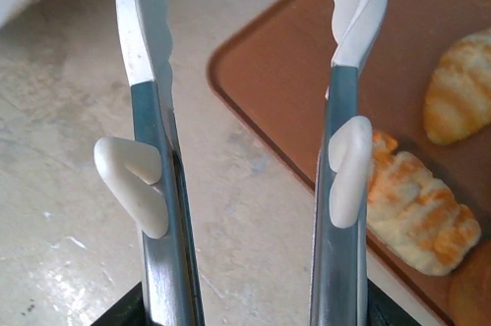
**If this photo were flipped vertically, would the orange-brown loaf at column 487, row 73 appear on the left or right side of the gripper?**
Right

**Splitting the image down the middle and listing items per half, on which half's list, left or right, does the orange-brown loaf appear?**
Right

